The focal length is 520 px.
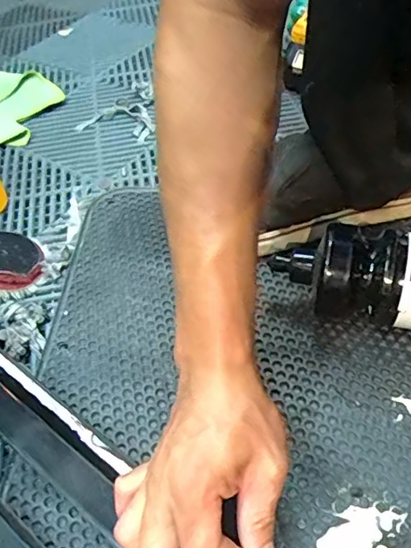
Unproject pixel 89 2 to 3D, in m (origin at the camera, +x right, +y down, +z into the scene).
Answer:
(-0.228, -0.529, 1.041)

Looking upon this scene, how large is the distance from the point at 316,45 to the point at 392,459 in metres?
0.324

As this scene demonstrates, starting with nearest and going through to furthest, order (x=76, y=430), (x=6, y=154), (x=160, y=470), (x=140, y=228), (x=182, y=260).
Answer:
(x=160, y=470) → (x=182, y=260) → (x=76, y=430) → (x=140, y=228) → (x=6, y=154)

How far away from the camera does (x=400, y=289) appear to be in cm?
41.2

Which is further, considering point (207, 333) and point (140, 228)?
point (140, 228)

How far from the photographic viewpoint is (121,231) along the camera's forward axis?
577mm

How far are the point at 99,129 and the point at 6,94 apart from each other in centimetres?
17.3

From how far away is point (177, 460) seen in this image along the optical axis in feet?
0.935

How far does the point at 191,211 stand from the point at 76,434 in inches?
7.53

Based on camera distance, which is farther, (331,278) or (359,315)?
(359,315)

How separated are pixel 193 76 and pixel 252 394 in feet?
0.618

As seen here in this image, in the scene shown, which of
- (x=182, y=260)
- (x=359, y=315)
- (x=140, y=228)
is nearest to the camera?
(x=182, y=260)

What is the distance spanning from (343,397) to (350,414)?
15 mm

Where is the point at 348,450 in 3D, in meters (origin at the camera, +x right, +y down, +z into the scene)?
(0.108, 0.133, 0.390)

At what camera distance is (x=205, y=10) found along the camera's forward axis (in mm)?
295

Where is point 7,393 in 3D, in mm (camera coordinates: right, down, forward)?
(-163, 99, 414)

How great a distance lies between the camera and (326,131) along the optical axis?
18.25 inches

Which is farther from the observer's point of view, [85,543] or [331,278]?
[331,278]

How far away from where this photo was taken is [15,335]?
18.85 inches

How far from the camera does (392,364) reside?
439mm

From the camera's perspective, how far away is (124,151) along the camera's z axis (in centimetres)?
69.6

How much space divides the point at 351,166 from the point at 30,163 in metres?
0.424

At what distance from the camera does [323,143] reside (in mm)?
470
